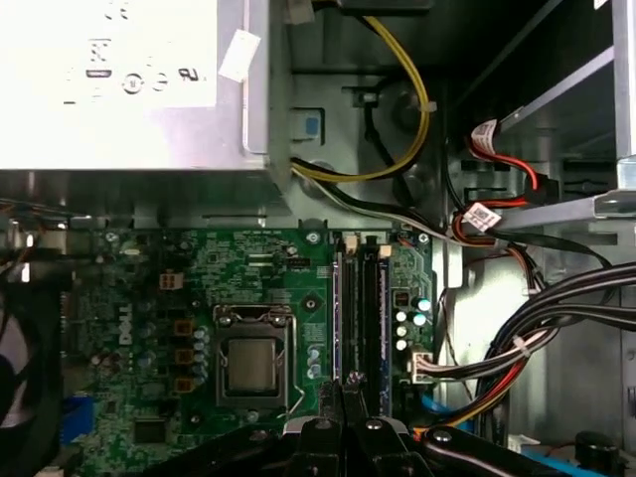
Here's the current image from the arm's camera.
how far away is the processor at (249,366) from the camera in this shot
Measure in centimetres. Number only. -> 25.1
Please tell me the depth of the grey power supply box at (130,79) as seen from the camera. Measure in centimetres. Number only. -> 11.8
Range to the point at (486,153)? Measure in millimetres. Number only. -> 204
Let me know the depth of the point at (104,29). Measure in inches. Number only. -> 4.7
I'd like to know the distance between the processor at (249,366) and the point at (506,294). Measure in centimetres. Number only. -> 18.3
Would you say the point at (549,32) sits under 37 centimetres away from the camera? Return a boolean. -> true
